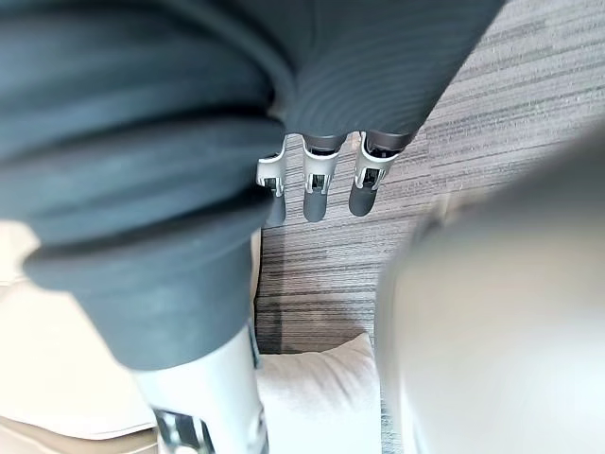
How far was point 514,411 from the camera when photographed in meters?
0.096

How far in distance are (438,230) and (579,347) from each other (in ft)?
0.193

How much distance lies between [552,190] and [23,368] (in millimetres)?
575

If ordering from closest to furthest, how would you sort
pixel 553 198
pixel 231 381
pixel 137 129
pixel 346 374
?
pixel 137 129, pixel 231 381, pixel 553 198, pixel 346 374

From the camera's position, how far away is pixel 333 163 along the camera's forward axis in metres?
0.150

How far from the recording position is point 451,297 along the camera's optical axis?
0.113 m

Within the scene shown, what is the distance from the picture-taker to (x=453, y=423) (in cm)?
10.5

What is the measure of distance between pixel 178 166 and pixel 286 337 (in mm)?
639

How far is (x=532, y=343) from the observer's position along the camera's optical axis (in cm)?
9.4

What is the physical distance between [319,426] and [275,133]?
44.6cm

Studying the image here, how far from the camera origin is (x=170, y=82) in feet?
0.144

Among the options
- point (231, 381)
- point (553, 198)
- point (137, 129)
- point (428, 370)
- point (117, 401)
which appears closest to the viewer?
point (137, 129)

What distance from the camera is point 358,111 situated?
0.266 feet

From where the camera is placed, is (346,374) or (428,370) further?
(346,374)

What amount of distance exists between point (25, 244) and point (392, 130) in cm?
56.2

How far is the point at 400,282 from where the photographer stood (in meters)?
0.133

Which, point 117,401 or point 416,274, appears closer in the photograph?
point 416,274

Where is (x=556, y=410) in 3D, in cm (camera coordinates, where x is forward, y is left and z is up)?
(8.9, -8.3, -5.4)

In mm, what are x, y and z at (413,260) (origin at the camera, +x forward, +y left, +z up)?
(129, -53, -9)

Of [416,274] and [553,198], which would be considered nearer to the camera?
[553,198]

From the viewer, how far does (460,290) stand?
0.111 m

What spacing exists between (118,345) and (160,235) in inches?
1.16

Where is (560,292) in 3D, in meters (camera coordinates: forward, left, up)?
(0.090, -0.084, -0.017)
